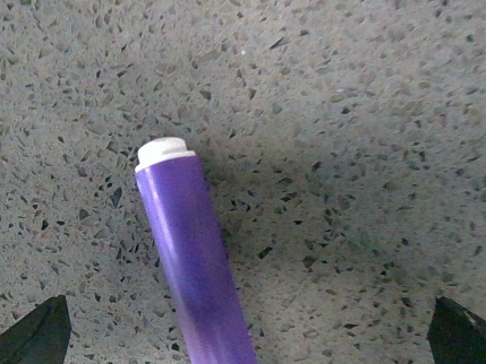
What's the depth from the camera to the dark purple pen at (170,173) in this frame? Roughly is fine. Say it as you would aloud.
One hundred millimetres

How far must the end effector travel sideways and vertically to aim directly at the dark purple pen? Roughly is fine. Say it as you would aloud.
Left by sixteen millimetres, up by twenty-eight millimetres

